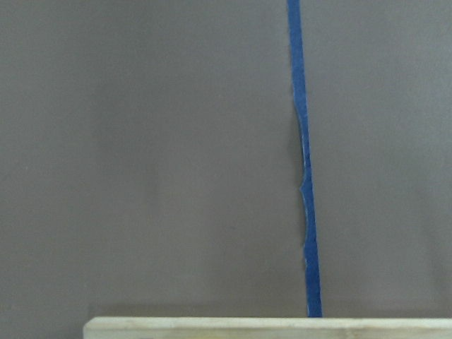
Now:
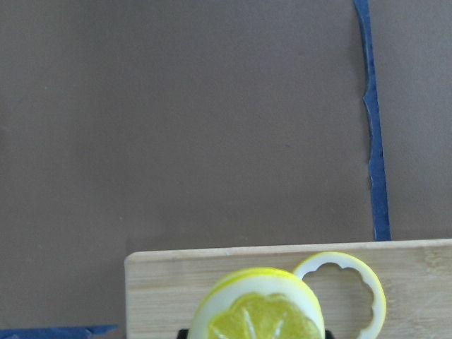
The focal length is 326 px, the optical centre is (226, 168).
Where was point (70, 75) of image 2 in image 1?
[51, 157]
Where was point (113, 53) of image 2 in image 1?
[88, 139]
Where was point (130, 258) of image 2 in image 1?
[88, 326]
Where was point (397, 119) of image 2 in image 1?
[329, 208]
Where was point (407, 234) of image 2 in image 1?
[335, 313]
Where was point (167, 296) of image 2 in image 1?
out of view
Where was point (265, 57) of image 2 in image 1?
[217, 148]
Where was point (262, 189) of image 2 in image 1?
[209, 265]
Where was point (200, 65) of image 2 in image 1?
[162, 152]
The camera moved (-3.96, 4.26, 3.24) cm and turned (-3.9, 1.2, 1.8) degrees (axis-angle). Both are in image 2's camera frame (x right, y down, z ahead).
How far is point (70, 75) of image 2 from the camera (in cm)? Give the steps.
In image 1: (51, 157)
Lens distortion: small
Corrected for the turn = (51, 157) rotated by (3.9, -1.2, -1.8) degrees = (41, 140)
Disparity in y = 140 − 75 = 65 px
Pixels from centre = 140 − 168 = -28 px
Depth = (focal length × move down − pixels from centre × move ahead) / disparity = (326 × 4.26 − (-28) × 3.24) / 65 = (1388.76 − (-90.72)) / 65 = 1479.48 / 65 = 22.8 cm
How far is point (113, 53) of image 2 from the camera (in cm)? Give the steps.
In image 1: (88, 139)
Lens distortion: small
Corrected for the turn = (88, 139) rotated by (3.9, -1.2, -1.8) degrees = (78, 121)
Disparity in y = 121 − 53 = 68 px
Pixels from centre = 121 − 168 = -47 px
Depth = (focal length × move down − pixels from centre × move ahead) / disparity = (326 × 4.26 − (-47) × 3.24) / 68 = (1388.76 − (-152.28)) / 68 = 1541.04 / 68 = 22.7 cm
